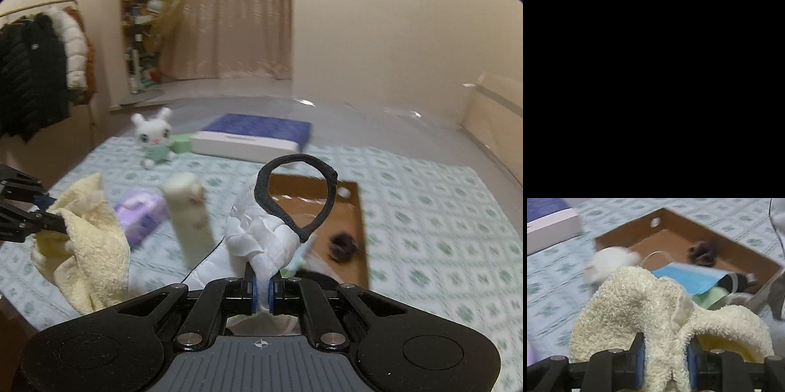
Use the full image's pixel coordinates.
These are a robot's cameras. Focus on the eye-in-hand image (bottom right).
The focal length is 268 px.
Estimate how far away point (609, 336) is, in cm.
14.8
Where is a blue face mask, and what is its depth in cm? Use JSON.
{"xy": [692, 280], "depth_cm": 45.3}
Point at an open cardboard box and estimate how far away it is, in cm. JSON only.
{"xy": [761, 260], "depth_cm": 51.6}
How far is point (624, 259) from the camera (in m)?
0.304
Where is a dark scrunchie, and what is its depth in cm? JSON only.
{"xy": [703, 254], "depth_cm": 56.7}
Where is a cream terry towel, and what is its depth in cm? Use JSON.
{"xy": [653, 306], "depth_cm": 13.5}
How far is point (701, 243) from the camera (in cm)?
57.2
